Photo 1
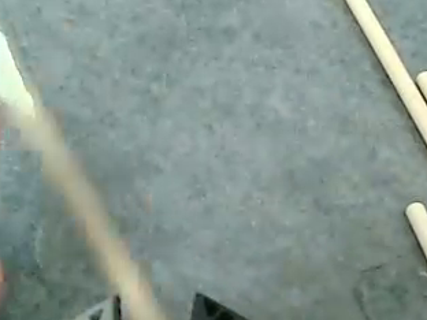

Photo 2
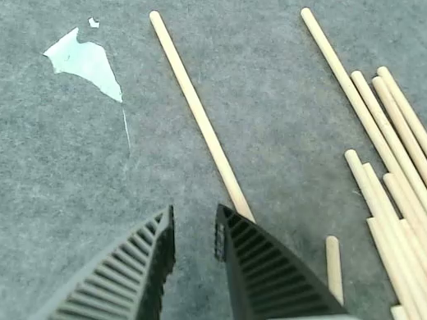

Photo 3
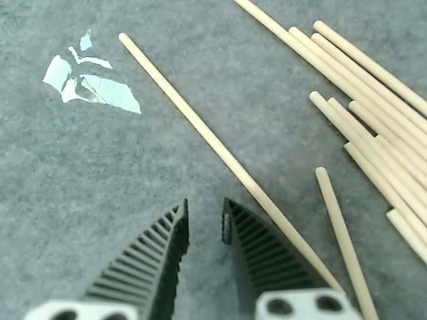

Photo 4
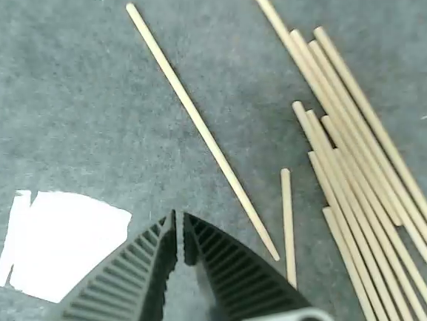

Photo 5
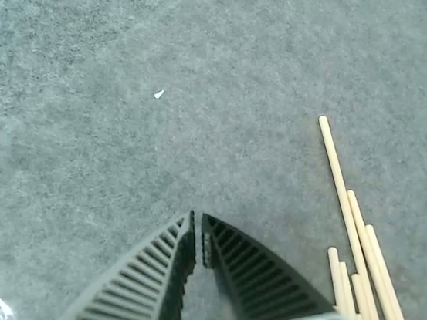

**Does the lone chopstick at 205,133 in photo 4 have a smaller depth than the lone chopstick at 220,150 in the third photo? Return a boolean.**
False

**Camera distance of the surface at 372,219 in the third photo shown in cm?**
15.4cm

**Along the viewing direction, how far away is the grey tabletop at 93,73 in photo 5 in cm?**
21.0cm

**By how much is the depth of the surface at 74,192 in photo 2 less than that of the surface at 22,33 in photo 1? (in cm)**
3.1cm

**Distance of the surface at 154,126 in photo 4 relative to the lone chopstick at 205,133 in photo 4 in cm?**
3.4cm

